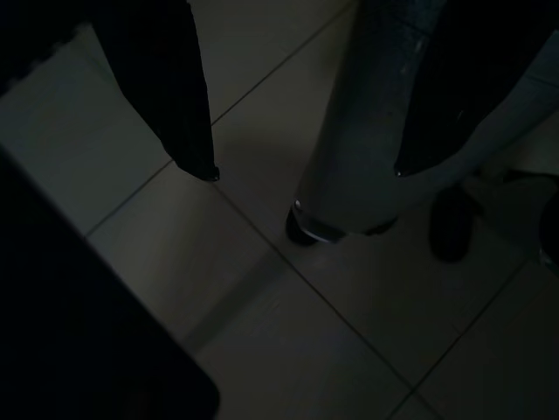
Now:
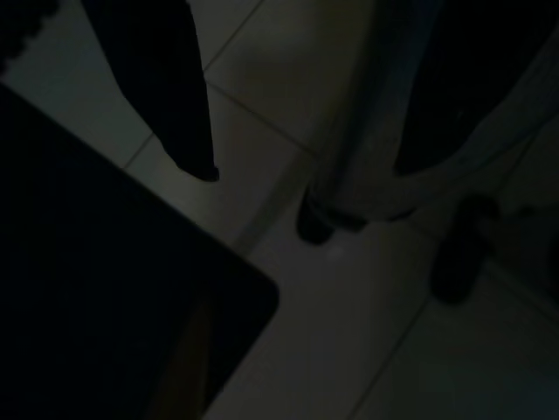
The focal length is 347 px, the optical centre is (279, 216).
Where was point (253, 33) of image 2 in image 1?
[256, 113]
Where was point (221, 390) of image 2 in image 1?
out of view
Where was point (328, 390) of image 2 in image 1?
out of view
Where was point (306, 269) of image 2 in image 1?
[245, 376]
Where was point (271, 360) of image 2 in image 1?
out of view
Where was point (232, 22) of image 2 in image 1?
[238, 96]
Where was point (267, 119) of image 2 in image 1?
[246, 208]
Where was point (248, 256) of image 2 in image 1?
[192, 347]
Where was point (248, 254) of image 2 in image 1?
[192, 344]
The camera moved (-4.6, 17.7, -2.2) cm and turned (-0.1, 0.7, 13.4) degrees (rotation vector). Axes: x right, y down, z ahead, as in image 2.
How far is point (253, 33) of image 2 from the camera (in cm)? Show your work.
In image 1: (256, 113)
Lens distortion: small
Without the rotation = (256, 113) rotated by (0.1, -0.7, -13.4) degrees = (228, 121)
Parallax in y = 121 - 33 = 88 px
Pixels from centre = 121 - 216 = -95 px
Depth = (focal length * move down - pixels from centre * move ahead) / parallax = (347 * 17.7 - (-95) * (-2.2)) / 88 = (6141.9 - 209) / 88 = 5932.9 / 88 = 67.4 cm
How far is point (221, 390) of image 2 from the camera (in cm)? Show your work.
In image 1: out of view, so can't triangulate
Depth by eye ≈ 55.4 cm
